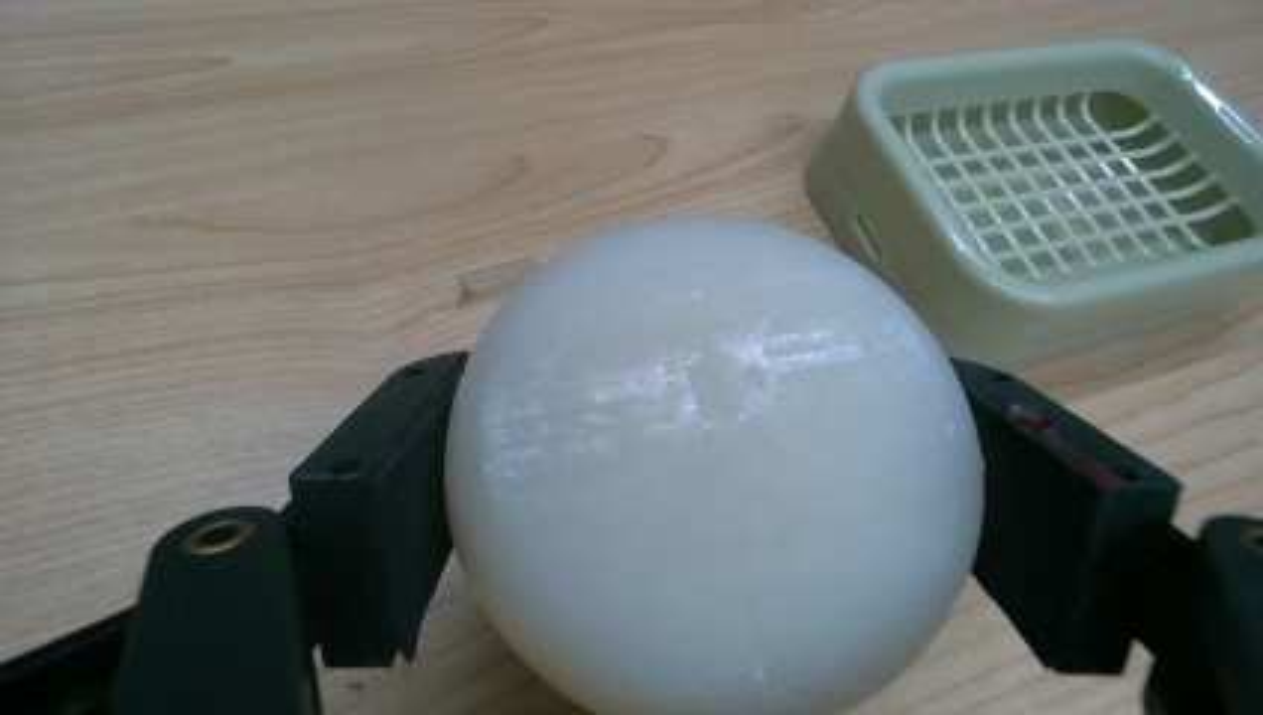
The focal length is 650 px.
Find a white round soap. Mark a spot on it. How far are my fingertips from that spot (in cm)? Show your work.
Where the fingertips would meet: pixel (687, 401), depth ~ 11.4 cm
White round soap: pixel (716, 460), depth ~ 7.1 cm
Ahead = object depth - fingertip depth = 7.1 - 11.4 = -4.3 cm
Right of the fingertips ~ 0.0 cm
Down from the fingertips ~ 0.4 cm
Straight-line distance = sqrt(ahead**2 + right**2 + down**2) = sqrt((-4.3)**2 + 0.0**2 + 0.4**2) = 4.3 cm
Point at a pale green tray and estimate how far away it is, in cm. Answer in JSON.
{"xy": [1038, 177], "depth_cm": 19.3}
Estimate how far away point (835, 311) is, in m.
0.079
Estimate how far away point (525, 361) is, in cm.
7.6
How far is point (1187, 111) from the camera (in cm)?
19.5
